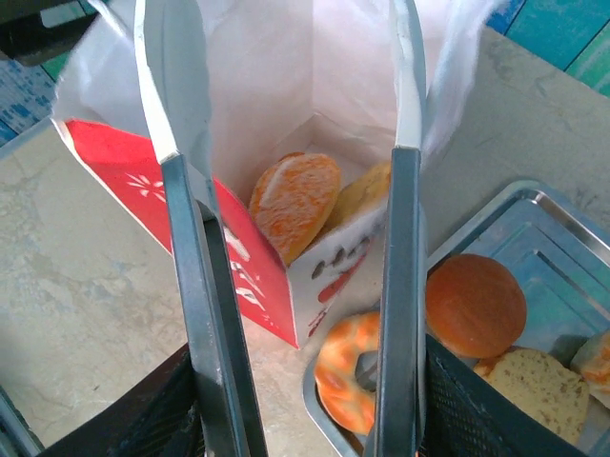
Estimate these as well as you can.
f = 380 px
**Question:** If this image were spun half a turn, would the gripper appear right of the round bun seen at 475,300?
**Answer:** yes

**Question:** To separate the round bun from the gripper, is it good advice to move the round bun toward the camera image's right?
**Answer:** yes

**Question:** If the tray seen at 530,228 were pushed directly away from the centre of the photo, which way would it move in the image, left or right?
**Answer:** right

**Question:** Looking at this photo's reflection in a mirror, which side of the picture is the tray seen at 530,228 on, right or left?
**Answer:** left

